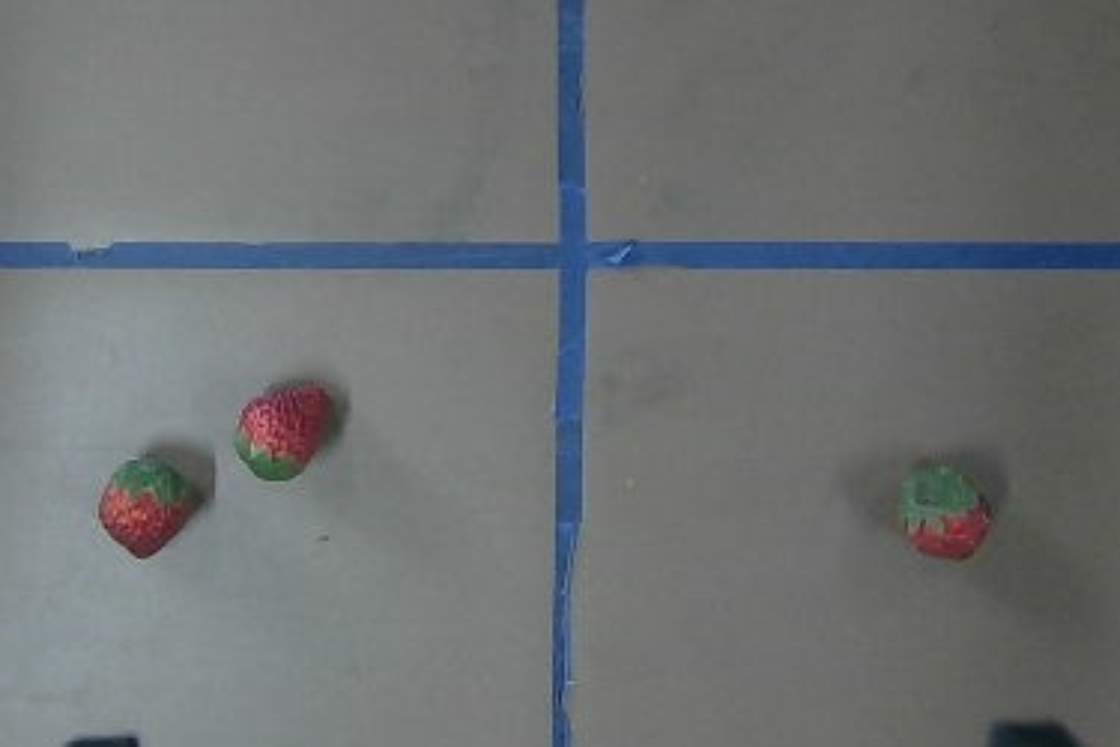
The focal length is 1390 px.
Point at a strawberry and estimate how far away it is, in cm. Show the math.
Location: (144, 506)
Opposite edges: (112, 537), (176, 473)
Size in the image = √((176 - 112)² + (537 - 473)²) = 91 px
Actual size ≈ 3.2 cm
Distance = focal length · actual size / size in the image = 1390 · 3.2 / 91 = 48.9 cm
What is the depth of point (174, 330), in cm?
52.6
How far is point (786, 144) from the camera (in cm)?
50.6
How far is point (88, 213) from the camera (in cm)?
52.4
